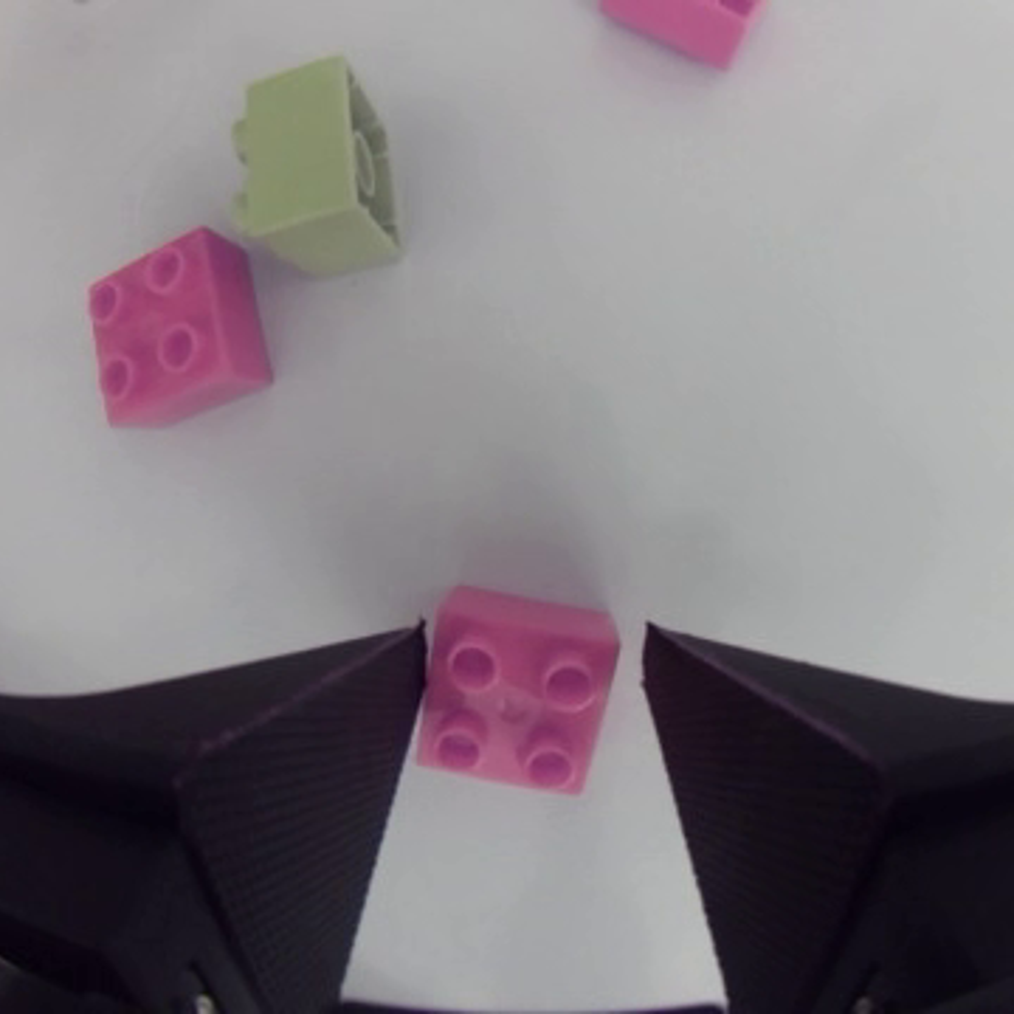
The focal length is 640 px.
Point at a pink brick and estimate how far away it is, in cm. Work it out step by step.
Pixel: (522, 652)
Edges: (429, 674), (603, 707)
Apparent size = √((603 − 429)² + (707 − 674)²) = 177 px
Physical size ≈ 3.0 cm
Distance from the camera = focal length × physical size ÷ apparent size = 640 × 3.0 ÷ 177 = 10.8 cm
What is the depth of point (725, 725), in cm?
7.4
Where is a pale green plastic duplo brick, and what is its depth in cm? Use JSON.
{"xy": [316, 201], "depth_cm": 9.0}
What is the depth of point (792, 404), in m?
0.120
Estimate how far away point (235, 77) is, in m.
0.120
